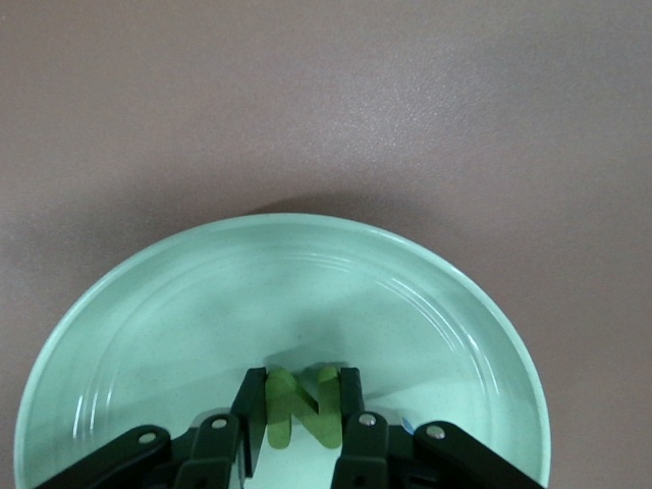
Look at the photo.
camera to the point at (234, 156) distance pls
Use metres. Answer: It's roughly 0.152 metres from the lens.
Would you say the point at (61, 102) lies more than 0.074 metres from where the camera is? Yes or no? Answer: yes
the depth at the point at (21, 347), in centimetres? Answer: 16.2 centimetres.
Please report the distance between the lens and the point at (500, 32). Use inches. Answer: Somewhere near 5.8 inches.
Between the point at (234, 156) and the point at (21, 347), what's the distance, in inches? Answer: Best guess: 4.7 inches.
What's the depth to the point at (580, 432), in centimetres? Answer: 17.7 centimetres from the camera.
